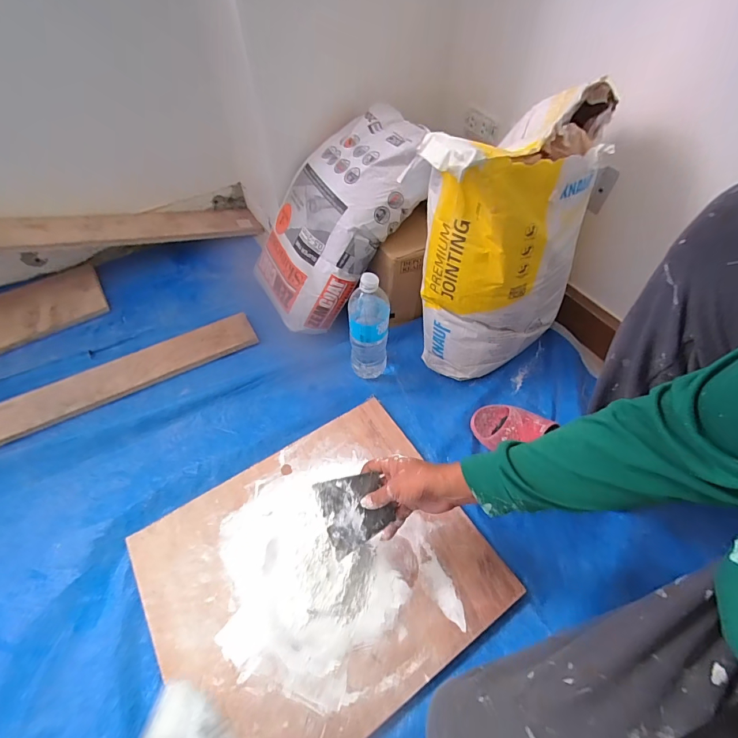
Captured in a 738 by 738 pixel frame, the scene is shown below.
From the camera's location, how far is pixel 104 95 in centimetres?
99.8

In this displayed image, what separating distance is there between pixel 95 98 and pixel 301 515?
3.930 feet

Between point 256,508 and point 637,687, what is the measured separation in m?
0.537

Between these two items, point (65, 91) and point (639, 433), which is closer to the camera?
point (639, 433)

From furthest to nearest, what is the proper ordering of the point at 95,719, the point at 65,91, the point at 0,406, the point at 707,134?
the point at 65,91, the point at 0,406, the point at 707,134, the point at 95,719

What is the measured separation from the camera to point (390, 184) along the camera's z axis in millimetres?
716

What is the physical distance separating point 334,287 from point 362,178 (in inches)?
8.53

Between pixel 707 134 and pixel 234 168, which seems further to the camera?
pixel 234 168

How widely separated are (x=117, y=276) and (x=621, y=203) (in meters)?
1.214

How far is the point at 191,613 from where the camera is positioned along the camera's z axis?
0.569 m

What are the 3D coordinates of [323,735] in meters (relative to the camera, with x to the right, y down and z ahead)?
(-0.059, 0.472, 0.490)

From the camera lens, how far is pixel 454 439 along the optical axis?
0.753 metres

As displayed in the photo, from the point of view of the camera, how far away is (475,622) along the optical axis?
1.859 feet

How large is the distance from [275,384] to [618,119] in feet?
2.613

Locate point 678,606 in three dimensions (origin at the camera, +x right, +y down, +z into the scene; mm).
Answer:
(262, 200, 321)

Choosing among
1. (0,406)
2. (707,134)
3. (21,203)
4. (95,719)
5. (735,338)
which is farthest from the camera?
(21,203)

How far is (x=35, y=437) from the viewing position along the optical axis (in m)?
0.749

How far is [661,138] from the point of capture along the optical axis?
2.222 feet

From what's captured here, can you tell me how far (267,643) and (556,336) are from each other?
2.765ft

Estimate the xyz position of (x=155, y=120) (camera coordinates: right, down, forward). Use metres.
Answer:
(-0.589, -0.685, 1.049)

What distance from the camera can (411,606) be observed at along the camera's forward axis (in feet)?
1.896

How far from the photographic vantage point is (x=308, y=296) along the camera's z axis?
0.825 metres

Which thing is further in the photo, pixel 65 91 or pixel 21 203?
pixel 21 203
